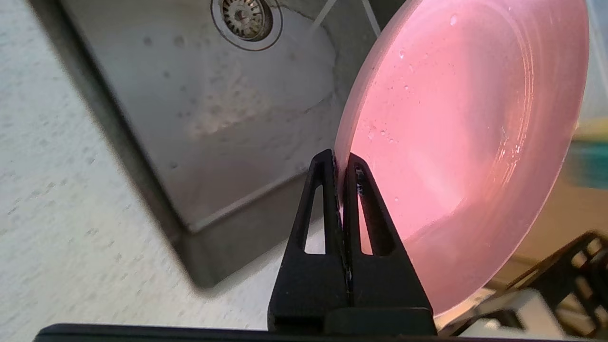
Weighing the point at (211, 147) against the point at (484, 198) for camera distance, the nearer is the point at (484, 198).
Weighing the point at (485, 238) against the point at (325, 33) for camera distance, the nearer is the point at (485, 238).
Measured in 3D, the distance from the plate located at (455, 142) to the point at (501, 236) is 3 inches.
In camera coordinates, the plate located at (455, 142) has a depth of 8 inches.
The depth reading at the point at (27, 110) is 8 inches.
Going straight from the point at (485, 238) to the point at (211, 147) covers 15 inches.
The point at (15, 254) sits 8 inches from the camera.
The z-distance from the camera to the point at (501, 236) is 9 inches.
